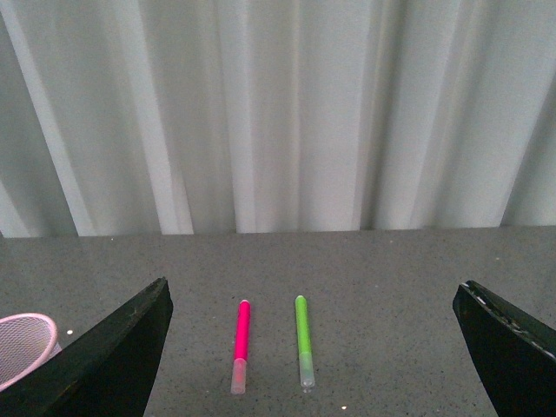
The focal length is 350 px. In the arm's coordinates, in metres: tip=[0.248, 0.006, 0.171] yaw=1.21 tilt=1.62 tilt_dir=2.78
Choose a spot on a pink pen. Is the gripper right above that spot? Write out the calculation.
Pink pen: at (242, 337)
Going straight down, the gripper lands: below the image
Gap right in the image ≈ -0.062 m
Gap up in the image ≈ 0.233 m
Image right, in the arm's axes = (cos(yaw), sin(yaw)) = (cos(1.21), sin(1.21)) = (0.353, 0.936)
Image up, in the arm's axes = (-sin(yaw), cos(yaw)) = (-0.936, 0.353)
Move = gap right × image right + gap up × image up = -0.062 × (0.353, 0.936) + 0.233 × (-0.936, 0.353) = (-0.240, 0.024) m
Goal = tip + move = (0.248, 0.006) + (-0.240, 0.024) = (0.008, 0.030) m
Distance to move = √((-0.240)² + 0.024²) = 0.241 m
Lined up (within 0.02 m)? 0.241 ≥ 0.02, so no
